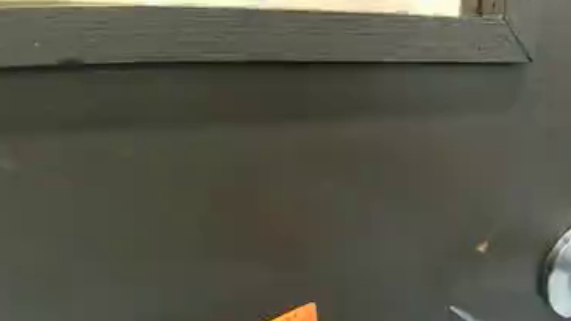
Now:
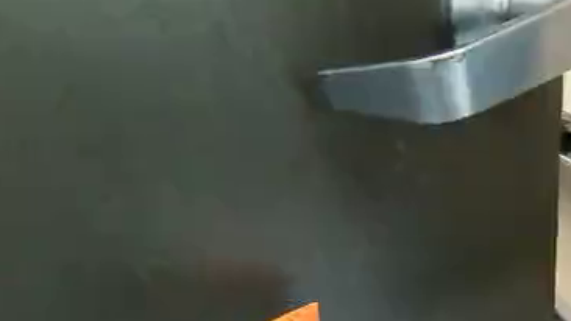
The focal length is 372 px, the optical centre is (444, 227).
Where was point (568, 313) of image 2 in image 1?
out of view
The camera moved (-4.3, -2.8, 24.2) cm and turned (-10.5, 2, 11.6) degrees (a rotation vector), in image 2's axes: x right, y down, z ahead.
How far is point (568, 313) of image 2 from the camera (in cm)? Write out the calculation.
Match in image 1: out of view, so can't triangulate
Depth ≈ 123.6 cm
